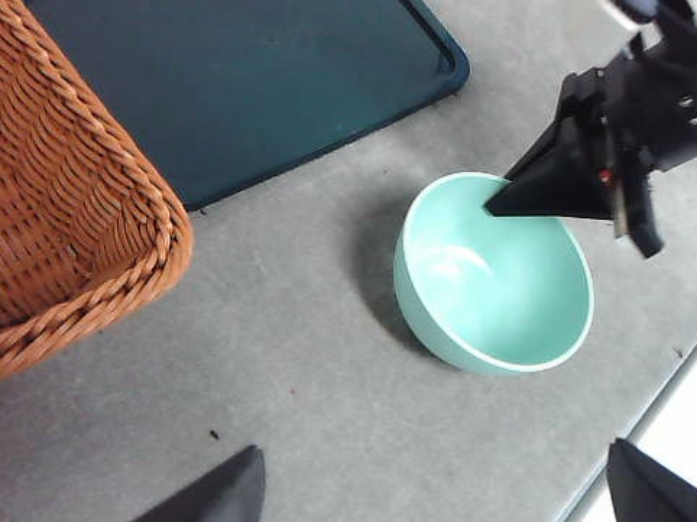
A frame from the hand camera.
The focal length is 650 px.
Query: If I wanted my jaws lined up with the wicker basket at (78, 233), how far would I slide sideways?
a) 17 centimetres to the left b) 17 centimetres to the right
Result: a
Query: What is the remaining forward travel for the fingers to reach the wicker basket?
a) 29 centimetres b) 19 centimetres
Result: b
